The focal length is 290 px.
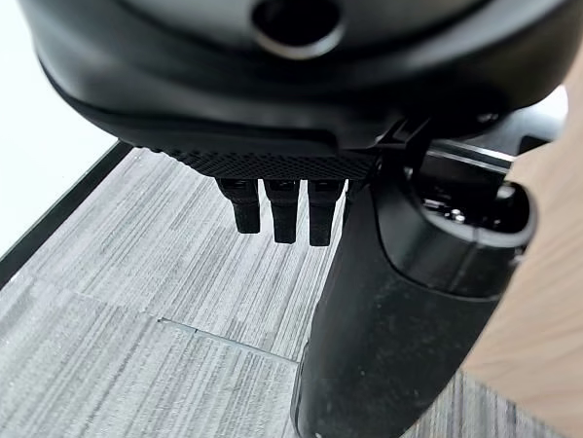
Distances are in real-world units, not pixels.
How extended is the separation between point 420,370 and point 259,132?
69mm

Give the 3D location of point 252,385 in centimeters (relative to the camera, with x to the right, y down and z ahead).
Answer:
(-7.0, 29.8, 51.6)

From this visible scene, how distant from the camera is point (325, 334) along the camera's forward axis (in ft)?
0.272

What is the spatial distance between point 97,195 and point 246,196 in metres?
0.764

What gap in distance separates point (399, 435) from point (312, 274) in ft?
1.830

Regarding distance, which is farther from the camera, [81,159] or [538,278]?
[81,159]

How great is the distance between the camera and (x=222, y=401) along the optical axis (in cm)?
50.2

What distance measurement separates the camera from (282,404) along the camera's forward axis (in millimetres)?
500

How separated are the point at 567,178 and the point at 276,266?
0.514 m

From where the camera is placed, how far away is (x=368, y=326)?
70 mm

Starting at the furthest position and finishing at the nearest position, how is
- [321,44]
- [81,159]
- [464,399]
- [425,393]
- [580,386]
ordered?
[81,159] → [464,399] → [580,386] → [425,393] → [321,44]

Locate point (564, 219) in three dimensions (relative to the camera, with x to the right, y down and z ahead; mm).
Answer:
(246, 0, 250)

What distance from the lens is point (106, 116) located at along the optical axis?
5.9 cm

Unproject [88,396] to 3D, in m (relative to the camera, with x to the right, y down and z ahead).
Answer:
(-0.347, 0.304, 0.507)

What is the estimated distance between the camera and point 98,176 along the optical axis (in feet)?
2.516

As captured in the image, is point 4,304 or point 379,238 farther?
point 4,304

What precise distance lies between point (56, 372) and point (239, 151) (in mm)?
674

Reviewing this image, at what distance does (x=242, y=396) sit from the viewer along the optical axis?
1.662 ft

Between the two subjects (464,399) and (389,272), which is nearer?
(389,272)

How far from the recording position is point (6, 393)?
507 millimetres

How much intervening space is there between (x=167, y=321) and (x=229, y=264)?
0.528ft

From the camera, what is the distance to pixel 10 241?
632mm

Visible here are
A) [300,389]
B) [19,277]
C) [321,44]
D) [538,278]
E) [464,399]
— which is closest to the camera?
[321,44]
